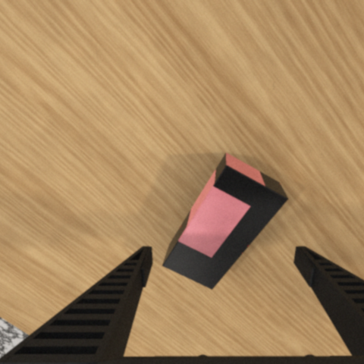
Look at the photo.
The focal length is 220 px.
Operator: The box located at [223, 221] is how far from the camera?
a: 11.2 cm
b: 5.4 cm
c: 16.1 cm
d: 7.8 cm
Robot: c
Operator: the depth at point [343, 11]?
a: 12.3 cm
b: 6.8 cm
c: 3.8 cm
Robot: a
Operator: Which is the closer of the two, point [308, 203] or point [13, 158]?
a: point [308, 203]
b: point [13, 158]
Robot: a
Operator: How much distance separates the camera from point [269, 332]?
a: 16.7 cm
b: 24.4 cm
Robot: b
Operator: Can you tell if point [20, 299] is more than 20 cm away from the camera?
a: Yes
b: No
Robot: a
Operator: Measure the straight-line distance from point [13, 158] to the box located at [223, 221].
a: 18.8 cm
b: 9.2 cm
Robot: a
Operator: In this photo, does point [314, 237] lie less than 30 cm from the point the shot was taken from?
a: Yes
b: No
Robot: a
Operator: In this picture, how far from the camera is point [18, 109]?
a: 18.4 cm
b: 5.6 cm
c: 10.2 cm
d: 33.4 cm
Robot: a
